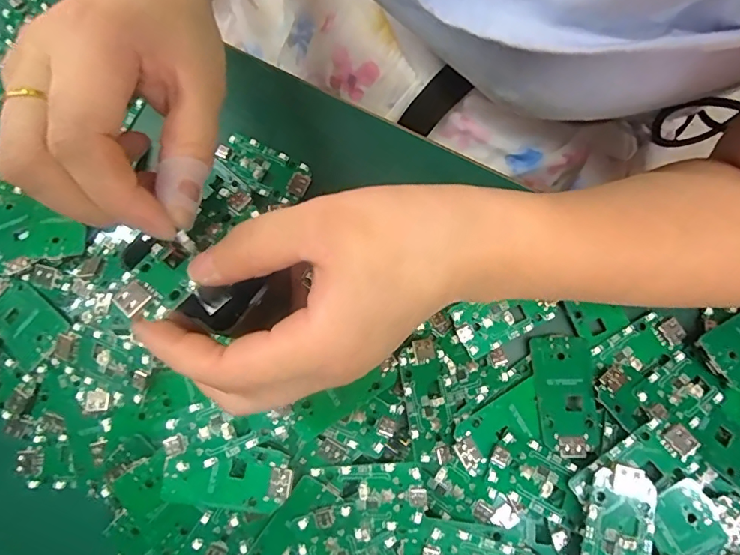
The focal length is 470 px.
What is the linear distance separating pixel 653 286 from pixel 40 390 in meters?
0.333

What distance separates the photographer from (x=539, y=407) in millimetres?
252

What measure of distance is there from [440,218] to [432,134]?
0.595ft

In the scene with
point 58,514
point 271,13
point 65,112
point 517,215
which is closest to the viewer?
point 65,112

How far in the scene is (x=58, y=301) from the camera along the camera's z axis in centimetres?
28.0

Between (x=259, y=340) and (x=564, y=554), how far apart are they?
194mm

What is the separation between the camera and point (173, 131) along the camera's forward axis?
178mm

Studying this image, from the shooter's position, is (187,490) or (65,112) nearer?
(65,112)

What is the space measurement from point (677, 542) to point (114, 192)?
28.4cm

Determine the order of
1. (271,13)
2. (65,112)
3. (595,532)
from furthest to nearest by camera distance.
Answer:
(271,13) → (595,532) → (65,112)

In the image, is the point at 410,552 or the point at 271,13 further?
the point at 271,13

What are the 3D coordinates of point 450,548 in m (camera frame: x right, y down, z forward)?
(0.041, 0.136, 0.236)

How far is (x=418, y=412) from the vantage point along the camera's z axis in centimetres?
24.8

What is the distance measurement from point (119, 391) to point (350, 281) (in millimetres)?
170

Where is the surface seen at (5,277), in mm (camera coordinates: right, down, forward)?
(-218, 0, 284)

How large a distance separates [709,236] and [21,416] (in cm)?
37.1

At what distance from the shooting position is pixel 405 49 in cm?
31.2

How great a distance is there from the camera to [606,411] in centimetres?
24.9

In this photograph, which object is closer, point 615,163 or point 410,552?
point 410,552

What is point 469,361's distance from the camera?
0.266 metres

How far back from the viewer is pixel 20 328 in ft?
0.895

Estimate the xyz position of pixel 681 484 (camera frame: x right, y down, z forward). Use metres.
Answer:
(0.151, 0.100, 0.225)

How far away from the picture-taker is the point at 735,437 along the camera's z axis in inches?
9.69
